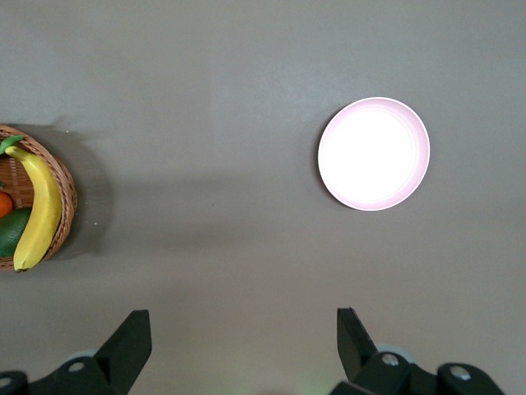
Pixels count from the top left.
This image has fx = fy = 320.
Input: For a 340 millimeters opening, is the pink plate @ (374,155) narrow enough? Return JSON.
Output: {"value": true}
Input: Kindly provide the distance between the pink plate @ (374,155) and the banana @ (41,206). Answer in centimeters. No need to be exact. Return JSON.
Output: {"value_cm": 57}
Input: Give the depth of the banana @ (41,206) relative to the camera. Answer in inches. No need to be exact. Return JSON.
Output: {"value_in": 20}
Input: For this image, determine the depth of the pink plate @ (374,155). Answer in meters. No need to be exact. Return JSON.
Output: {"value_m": 0.57}
